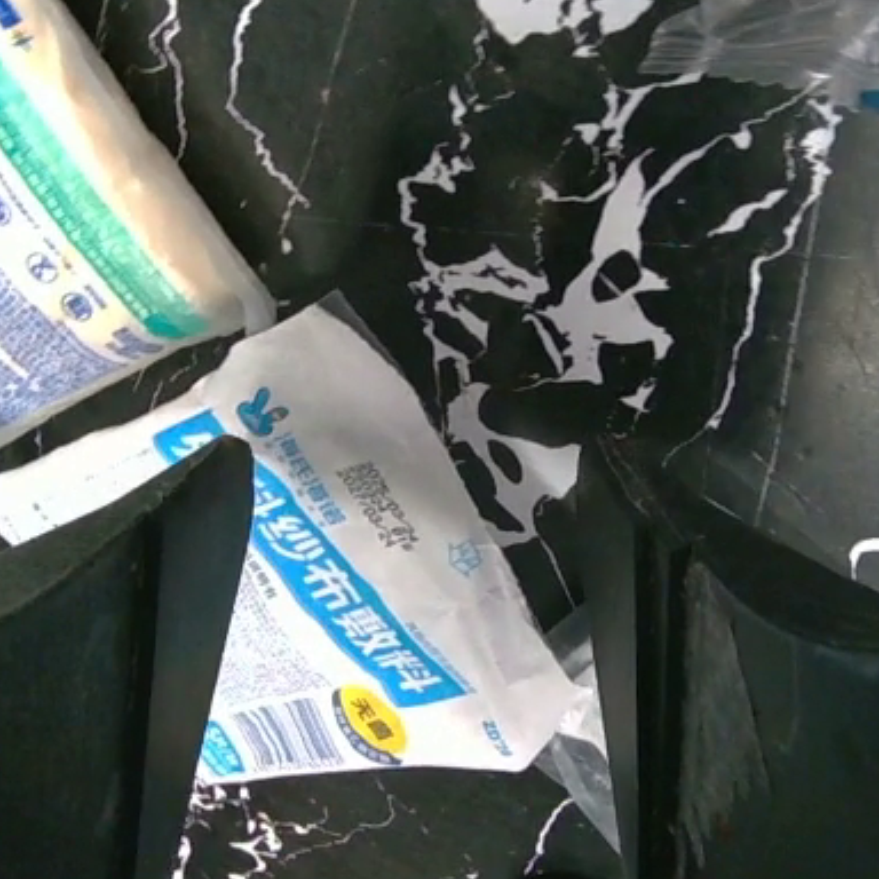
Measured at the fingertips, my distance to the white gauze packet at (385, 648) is 4.3 cm.
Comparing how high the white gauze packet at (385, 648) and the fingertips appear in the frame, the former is lower.
